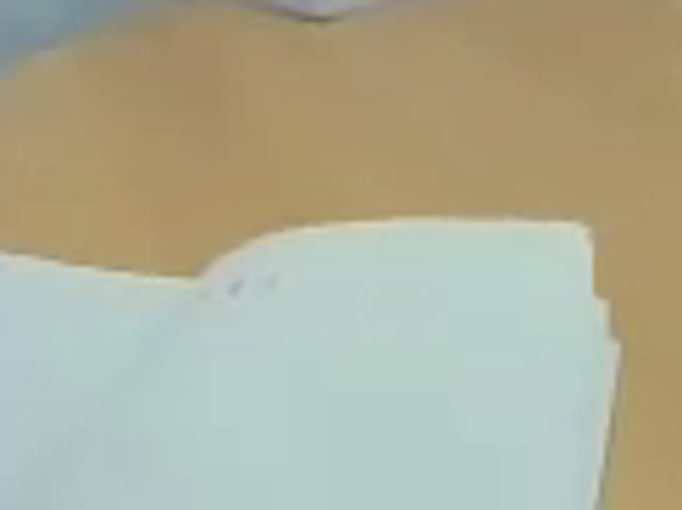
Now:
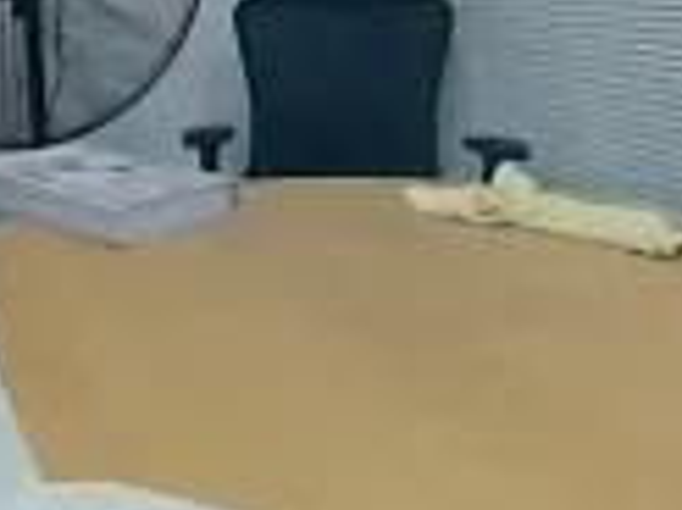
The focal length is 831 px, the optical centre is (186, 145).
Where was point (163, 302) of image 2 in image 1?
[373, 75]
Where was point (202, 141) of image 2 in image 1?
out of view
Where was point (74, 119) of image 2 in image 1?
out of view
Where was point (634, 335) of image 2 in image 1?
out of view
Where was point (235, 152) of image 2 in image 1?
out of view
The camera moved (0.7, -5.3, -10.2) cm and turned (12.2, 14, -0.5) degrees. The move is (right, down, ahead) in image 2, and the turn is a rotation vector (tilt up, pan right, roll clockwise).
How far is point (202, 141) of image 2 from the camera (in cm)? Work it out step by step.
In image 1: out of view, so can't triangulate
Estimated depth ≈ 162.1 cm
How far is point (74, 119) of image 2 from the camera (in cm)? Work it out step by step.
In image 1: out of view, so can't triangulate
Estimated depth ≈ 170.9 cm
